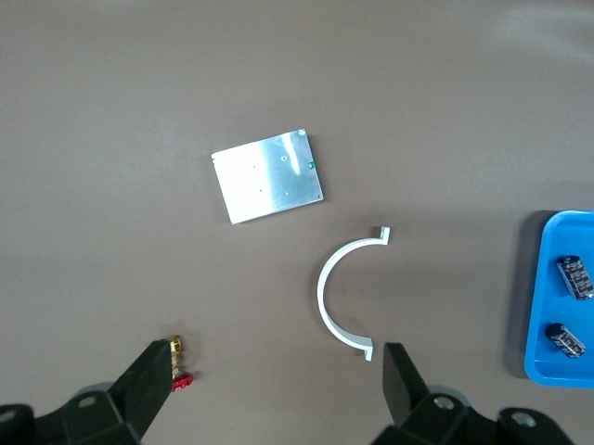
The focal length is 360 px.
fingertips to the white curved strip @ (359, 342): 40 cm.
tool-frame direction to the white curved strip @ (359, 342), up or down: Down.
